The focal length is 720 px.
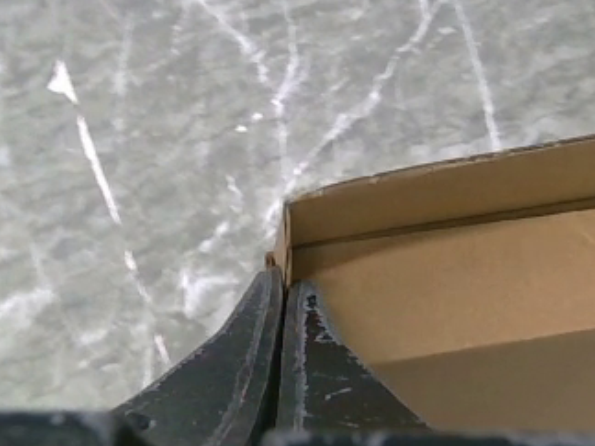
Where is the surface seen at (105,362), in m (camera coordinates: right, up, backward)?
(-0.074, -0.054, -0.281)

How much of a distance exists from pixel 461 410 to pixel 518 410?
0.020 m

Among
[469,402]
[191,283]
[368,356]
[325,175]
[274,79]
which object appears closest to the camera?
[368,356]

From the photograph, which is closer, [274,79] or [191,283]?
[191,283]

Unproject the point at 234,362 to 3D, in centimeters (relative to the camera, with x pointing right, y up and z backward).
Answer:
(-0.8, -1.9, -9.7)

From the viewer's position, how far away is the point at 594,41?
0.394 meters

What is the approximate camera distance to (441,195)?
17.0cm

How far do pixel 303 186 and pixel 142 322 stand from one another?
0.311ft

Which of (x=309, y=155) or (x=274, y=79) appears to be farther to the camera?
(x=274, y=79)

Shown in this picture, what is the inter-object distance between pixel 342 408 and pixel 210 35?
31.8 centimetres

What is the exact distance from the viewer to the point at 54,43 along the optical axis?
36.2cm

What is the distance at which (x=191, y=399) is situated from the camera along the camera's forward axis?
0.085 m

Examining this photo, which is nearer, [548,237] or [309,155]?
[548,237]

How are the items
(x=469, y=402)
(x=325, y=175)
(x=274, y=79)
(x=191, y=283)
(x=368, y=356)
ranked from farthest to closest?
(x=274, y=79) > (x=325, y=175) > (x=191, y=283) > (x=469, y=402) > (x=368, y=356)

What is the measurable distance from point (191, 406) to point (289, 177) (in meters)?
0.253

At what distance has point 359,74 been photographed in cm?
36.8

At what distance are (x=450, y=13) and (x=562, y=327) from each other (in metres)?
0.276

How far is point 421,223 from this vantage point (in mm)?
174

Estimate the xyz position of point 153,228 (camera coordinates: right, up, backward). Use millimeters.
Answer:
(-62, -2, -313)

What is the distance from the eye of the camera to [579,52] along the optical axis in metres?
0.389

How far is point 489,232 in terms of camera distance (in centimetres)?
17.2

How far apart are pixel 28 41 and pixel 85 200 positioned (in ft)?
0.335

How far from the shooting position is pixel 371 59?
37.4 centimetres
